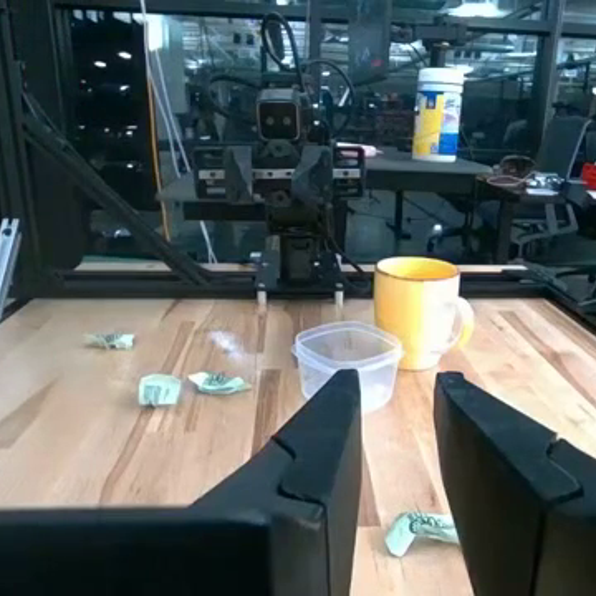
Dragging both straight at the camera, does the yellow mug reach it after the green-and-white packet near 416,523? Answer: Yes.
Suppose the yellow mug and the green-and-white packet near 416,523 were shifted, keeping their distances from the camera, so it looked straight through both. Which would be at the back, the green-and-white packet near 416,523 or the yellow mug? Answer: The yellow mug.
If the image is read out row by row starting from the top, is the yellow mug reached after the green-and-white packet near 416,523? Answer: No.
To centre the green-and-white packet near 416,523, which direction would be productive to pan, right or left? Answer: Right.
